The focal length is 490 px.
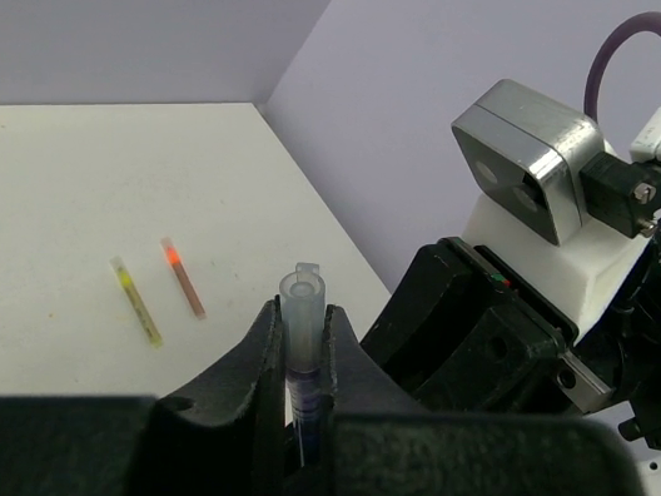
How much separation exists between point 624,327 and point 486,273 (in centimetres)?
7.9

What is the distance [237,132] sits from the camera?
871 mm

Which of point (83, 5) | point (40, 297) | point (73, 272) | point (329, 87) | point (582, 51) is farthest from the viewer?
point (329, 87)

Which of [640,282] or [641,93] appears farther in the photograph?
[641,93]

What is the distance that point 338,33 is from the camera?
85.8cm

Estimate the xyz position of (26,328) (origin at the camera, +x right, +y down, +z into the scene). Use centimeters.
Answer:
(-30.4, 8.1, 48.5)

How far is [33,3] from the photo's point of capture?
543 millimetres

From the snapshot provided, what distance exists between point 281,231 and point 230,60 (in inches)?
11.80

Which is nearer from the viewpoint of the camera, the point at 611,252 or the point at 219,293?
the point at 611,252

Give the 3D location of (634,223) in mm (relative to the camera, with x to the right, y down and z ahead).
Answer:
(85, -7, 137)

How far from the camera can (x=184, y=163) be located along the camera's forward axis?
2.452 ft

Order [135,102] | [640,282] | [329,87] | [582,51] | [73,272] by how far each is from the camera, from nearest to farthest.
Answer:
[640,282], [73,272], [582,51], [135,102], [329,87]

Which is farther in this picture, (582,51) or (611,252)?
(582,51)

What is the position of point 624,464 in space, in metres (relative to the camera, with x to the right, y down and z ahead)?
(0.020, 0.014, 0.032)

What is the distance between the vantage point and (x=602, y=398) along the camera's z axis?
0.481 feet

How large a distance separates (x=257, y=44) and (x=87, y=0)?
0.989 ft

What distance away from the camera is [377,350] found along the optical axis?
0.18 m

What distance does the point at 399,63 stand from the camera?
80.2cm

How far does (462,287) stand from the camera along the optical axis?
170mm

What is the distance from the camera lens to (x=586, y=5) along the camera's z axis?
2.065 ft

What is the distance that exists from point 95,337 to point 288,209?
1.285ft

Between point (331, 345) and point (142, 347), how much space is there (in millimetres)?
492

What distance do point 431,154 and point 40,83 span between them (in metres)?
0.57
